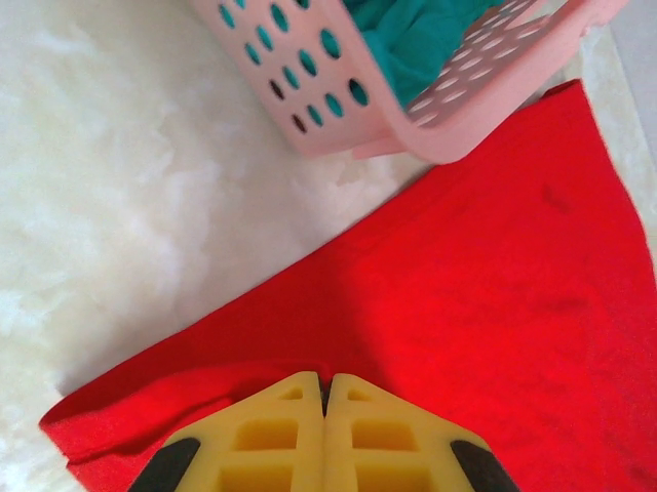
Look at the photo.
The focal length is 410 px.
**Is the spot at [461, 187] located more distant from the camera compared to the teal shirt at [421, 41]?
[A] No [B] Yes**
[B] Yes

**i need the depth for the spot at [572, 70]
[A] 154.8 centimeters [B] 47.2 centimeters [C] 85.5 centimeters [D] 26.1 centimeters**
[D] 26.1 centimeters

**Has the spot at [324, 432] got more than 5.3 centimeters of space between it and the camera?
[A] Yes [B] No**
[A] Yes

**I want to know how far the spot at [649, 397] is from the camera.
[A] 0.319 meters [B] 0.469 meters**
[A] 0.319 meters

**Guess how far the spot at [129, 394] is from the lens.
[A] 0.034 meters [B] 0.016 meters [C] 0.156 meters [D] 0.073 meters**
[C] 0.156 meters

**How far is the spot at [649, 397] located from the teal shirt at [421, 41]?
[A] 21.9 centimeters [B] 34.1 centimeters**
[B] 34.1 centimeters

